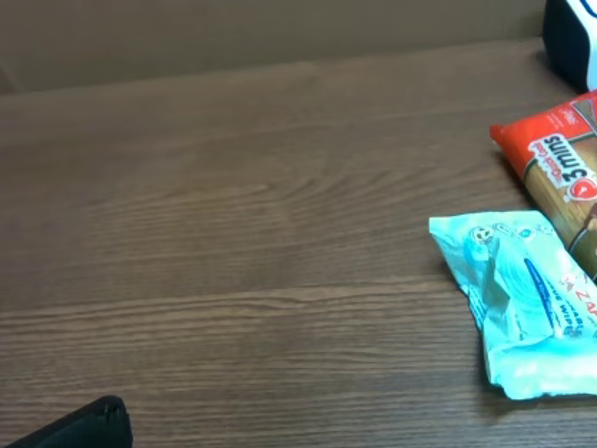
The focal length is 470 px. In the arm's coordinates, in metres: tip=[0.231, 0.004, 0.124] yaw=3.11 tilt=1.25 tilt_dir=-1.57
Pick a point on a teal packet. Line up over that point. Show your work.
Teal packet: at (559, 348)
Where the gripper would land: below the image
Error right in the image: about 0.089 m
Error up in the image: about 0.092 m
Image right, in the arm's axes = (cos(yaw), sin(yaw)) = (cos(3.11), sin(3.11)) = (-1.000, 0.032)
Image up, in the arm's axes = (-sin(yaw), cos(yaw)) = (-0.032, -1.000)
Move = error right * image right + error up * image up = 0.089 * (-1.000, 0.032) + 0.092 * (-0.032, -1.000) = (-0.092, -0.089) m
Goal = tip + move = (0.231, 0.004) + (-0.092, -0.089) = (0.139, -0.085) m
Length of the move = sqrt((-0.092)^2 + (-0.089)^2) = 0.128 m
Lined up before the move (within 0.02 m)? 0.128 >= 0.02, so no
